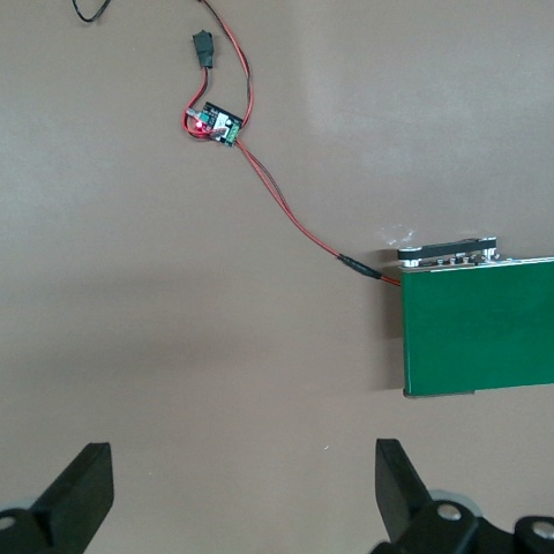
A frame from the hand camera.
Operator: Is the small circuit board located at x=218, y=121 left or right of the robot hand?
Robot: left
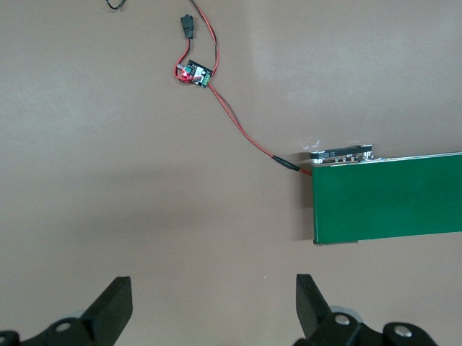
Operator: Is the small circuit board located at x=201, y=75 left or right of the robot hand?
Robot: left
